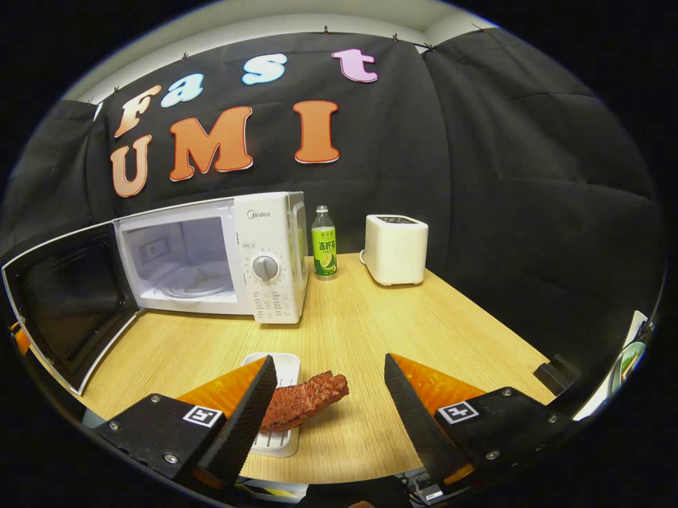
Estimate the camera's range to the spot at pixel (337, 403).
0.211 metres

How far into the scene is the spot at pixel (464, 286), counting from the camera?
0.874 metres

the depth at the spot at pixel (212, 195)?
0.740 metres

